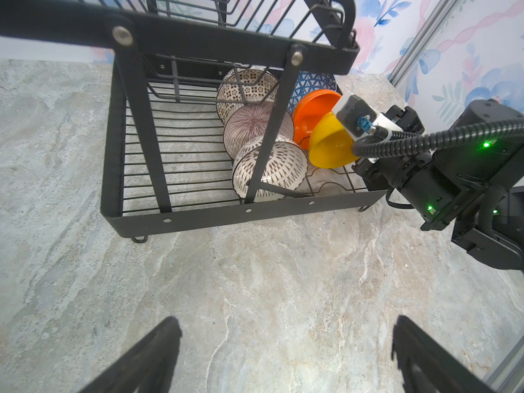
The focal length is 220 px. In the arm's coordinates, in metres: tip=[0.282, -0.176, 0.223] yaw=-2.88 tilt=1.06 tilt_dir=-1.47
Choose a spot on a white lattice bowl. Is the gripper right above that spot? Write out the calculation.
White lattice bowl: pixel (286, 167)
Spot straight below the gripper: (234, 345)
Offset right in the image ≈ 0.051 m
Offset up in the image ≈ 0.233 m
Image right, in the arm's axes = (cos(yaw), sin(yaw)) = (cos(-2.88), sin(-2.88)) = (-0.966, -0.259)
Image up, in the arm's axes = (-sin(yaw), cos(yaw)) = (0.259, -0.966)
Move = offset right × image right + offset up × image up = 0.051 × (-0.966, -0.259) + 0.233 × (0.259, -0.966) = (0.011, -0.238) m
New position = tip + move = (0.282, -0.176) + (0.011, -0.238) = (0.293, -0.414) m
Length of the move = √(0.011² + (-0.238)²) = 0.238 m
Lined up (within 0.02 m)? 0.238 ≥ 0.02, so no
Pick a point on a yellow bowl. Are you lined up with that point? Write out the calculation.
Yellow bowl: pixel (330, 140)
Spot straight below the gripper: (234, 345)
Offset right in the image ≈ 0.113 m
Offset up in the image ≈ 0.268 m
Image right, in the arm's axes = (cos(yaw), sin(yaw)) = (cos(-2.88), sin(-2.88)) = (-0.966, -0.259)
Image up, in the arm's axes = (-sin(yaw), cos(yaw)) = (0.259, -0.966)
Move = offset right × image right + offset up × image up = 0.113 × (-0.966, -0.259) + 0.268 × (0.259, -0.966) = (-0.040, -0.288) m
New position = tip + move = (0.282, -0.176) + (-0.040, -0.288) = (0.242, -0.464) m
Length of the move = √((-0.040)² + (-0.288)²) = 0.291 m
Lined up (within 0.02 m)? 0.291 ≥ 0.02, so no
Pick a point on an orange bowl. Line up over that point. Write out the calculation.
Orange bowl: pixel (315, 105)
Spot straight below the gripper: (234, 345)
Offset right in the image ≈ 0.093 m
Offset up in the image ≈ 0.347 m
Image right, in the arm's axes = (cos(yaw), sin(yaw)) = (cos(-2.88), sin(-2.88)) = (-0.966, -0.259)
Image up, in the arm's axes = (-sin(yaw), cos(yaw)) = (0.259, -0.966)
Move = offset right × image right + offset up × image up = 0.093 × (-0.966, -0.259) + 0.347 × (0.259, -0.966) = (0.000, -0.359) m
New position = tip + move = (0.282, -0.176) + (0.000, -0.359) = (0.282, -0.535) m
Length of the move = √(0.000² + (-0.359)²) = 0.359 m
Lined up already (within 0.02 m)? 0.359 ≥ 0.02, so no
